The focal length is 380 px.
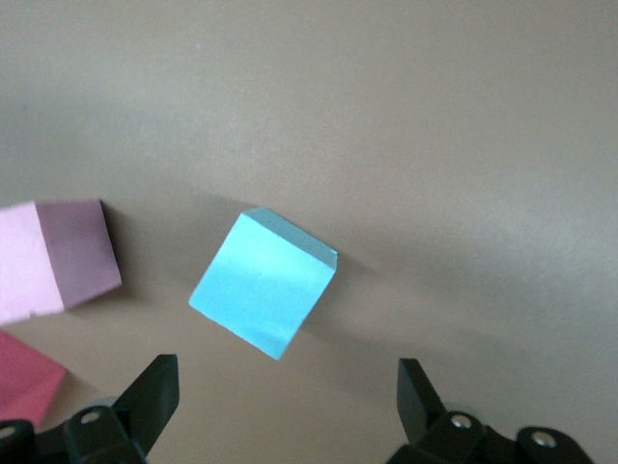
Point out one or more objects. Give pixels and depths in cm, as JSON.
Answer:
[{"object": "pink block", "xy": [48, 257], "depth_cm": 21.0}, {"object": "red block", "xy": [25, 377], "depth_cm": 25.8}, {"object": "loose cyan block", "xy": [263, 283], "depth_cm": 20.2}]

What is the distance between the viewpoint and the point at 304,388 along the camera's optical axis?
269 mm

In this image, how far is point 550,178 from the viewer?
241 mm

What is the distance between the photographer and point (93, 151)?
0.26 m

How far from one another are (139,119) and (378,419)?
0.882ft

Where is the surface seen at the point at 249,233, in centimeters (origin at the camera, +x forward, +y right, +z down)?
(19.9, -3.3, -0.1)

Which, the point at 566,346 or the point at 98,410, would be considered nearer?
the point at 98,410

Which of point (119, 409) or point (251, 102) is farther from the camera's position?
point (251, 102)

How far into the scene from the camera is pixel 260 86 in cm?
24.6

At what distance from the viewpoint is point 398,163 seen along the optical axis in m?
0.25

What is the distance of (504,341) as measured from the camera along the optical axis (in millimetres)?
256

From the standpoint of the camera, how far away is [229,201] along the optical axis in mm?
257

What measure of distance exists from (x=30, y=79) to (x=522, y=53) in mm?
327

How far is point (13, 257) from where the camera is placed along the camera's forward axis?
0.21 metres

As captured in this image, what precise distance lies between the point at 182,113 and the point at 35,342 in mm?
205

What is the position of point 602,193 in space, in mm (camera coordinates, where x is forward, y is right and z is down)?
(240, 188, -27)

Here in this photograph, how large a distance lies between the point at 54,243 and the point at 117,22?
0.15 meters

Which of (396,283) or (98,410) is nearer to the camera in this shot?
(98,410)
